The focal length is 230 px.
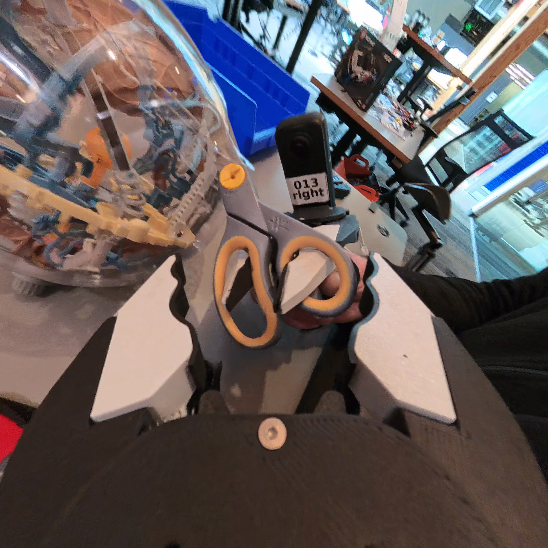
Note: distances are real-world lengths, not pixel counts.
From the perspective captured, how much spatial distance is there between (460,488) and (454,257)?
10.311ft

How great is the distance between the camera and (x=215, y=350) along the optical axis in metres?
0.236

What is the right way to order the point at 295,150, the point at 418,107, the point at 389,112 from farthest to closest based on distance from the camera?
the point at 418,107 > the point at 389,112 > the point at 295,150

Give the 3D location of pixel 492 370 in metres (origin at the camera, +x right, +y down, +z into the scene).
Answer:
(0.206, 0.091, 0.217)

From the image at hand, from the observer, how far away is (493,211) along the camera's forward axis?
137.01 inches

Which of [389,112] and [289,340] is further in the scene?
[389,112]

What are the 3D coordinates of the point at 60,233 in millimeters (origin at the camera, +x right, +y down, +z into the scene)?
(-117, -22, 126)

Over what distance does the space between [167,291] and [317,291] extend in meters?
0.094

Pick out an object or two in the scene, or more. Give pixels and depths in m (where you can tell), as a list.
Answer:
- big clear sphere (103, 148)
- blue bin (252, 88): 0.511 m
- table (44, 326): 0.189 m
- scissors (252, 225): 0.140 m

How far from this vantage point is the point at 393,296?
9.3cm

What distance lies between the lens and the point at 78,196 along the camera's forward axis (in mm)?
118

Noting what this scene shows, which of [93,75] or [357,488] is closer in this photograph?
[357,488]

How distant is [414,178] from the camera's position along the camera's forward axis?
1.792m

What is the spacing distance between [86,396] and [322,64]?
6053 millimetres

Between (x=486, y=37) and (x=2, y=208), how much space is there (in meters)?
6.995

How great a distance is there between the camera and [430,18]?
4.362 m

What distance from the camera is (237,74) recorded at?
1.665ft

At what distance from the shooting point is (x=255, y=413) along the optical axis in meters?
0.223
